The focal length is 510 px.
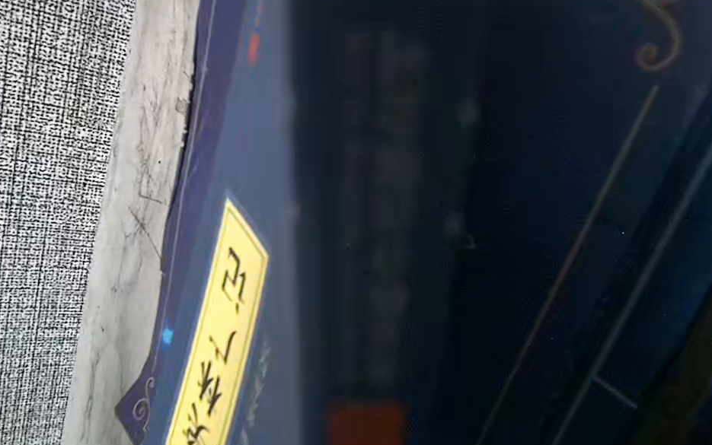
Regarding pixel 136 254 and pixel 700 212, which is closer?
pixel 700 212

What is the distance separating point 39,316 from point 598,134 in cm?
60.4

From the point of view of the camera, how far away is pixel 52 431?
61.7 cm

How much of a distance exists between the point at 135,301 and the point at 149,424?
22.1 centimetres

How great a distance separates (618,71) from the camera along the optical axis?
0.262 ft

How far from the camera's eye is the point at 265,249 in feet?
0.444

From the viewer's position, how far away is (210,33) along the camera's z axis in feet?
0.511

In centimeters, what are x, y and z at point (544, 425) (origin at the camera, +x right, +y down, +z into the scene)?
(3.5, 3.5, 9.6)

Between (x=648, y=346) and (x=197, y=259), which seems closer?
(x=648, y=346)

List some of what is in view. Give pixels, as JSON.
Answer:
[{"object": "navy book", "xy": [374, 236]}]

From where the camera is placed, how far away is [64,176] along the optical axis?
487mm

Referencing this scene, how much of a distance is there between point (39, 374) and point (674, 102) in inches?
26.17

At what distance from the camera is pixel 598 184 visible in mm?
84

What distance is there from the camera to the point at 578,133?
8.5 cm

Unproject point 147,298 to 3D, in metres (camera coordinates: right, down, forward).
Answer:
(-0.147, 0.049, 0.361)

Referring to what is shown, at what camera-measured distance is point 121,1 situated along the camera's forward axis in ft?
1.439

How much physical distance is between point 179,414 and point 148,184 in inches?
9.34
